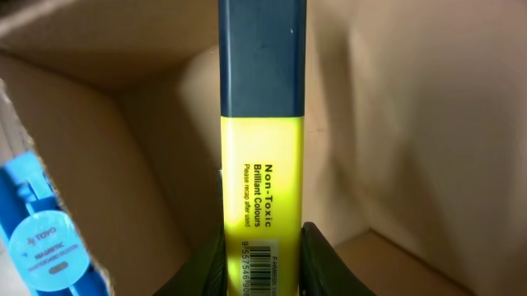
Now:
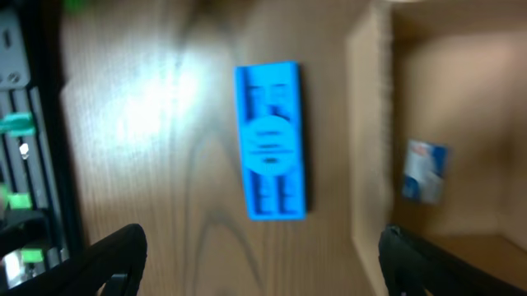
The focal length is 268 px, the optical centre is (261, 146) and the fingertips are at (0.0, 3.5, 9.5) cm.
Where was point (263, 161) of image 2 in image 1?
[49, 272]
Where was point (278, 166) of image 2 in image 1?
[70, 270]
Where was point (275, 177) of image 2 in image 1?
[74, 284]
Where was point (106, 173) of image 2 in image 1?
out of view
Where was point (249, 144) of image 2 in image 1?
[24, 259]
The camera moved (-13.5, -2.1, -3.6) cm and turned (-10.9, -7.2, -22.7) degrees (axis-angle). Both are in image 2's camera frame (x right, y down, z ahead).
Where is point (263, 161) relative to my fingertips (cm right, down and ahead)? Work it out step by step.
Same point in image 1: (49, 272)
Lens distortion: small
With the camera's turn undone = (49, 272) rotated by (10.9, 7.2, 22.7) degrees = (87, 135)
Shift in x = 87 − 263 = -176 px
Pixels from centre = 87 − 261 = -174 px
Depth = (focal length × move right − pixels from centre × move ahead) / shift = (268 × (-13.5) − (-174) × (-3.6)) / (-176) = (-3618 − 626.4) / (-176) = -4244.4 / (-176) = 24.1 cm
Right of the camera = (x − centre x) × depth / focal length = (263 − 261) × 24.1 / 268 = 0.2 cm
Down from the camera = (y − centre y) × depth / focal length = (161 − 146) × 24.1 / 268 = 1.3 cm
From the fingertips = (right, down, depth) − fingertips = (0.2, 1.3, 24.1) − (0.0, 3.5, 9.5) = (0.2, -2.2, 14.6) cm
Would closing now pinch that exact spot? no
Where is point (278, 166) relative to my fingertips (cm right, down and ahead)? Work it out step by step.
Same point in image 1: (70, 270)
Lens distortion: small
With the camera's turn undone = (70, 270) rotated by (10.9, 7.2, 22.7) degrees = (103, 141)
Shift in x = 103 − 278 = -175 px
Pixels from centre = 103 − 261 = -158 px
Depth = (focal length × move right − pixels from centre × move ahead) / shift = (268 × (-13.5) − (-158) × (-3.6)) / (-175) = (-3618 − 568.8) / (-175) = -4186.8 / (-175) = 23.9 cm
Right of the camera = (x − centre x) × depth / focal length = (278 − 261) × 23.9 / 268 = 1.5 cm
Down from the camera = (y − centre y) × depth / focal length = (166 − 146) × 23.9 / 268 = 1.8 cm
From the fingertips = (right, down, depth) − fingertips = (1.5, 1.8, 23.9) − (0.0, 3.5, 9.5) = (1.5, -1.7, 14.4) cm
Would closing now pinch that exact spot? no
